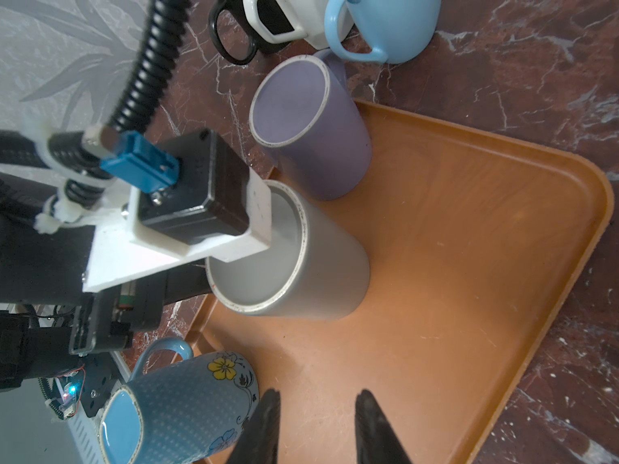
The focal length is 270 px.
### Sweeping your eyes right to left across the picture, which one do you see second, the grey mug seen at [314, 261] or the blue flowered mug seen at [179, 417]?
the blue flowered mug

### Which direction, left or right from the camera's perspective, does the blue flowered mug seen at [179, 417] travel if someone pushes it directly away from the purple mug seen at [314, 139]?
left

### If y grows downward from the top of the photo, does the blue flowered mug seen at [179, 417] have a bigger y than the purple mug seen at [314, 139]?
yes

